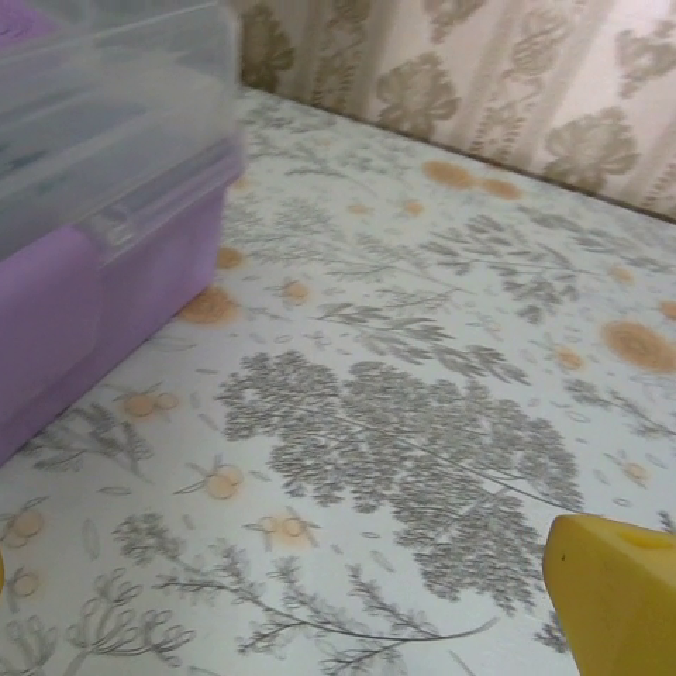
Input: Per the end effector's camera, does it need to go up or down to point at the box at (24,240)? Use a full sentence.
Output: Going by the hand-eye camera, the hand must shift toward the box at (24,240) up.
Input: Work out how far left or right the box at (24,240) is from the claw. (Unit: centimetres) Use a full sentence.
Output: Measured left/right from the fingertips, the box at (24,240) sits 6.7 cm left.
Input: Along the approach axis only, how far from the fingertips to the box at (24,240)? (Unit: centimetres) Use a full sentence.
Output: The gripper's remaining advance to be level with the box at (24,240) is 7.8 cm.
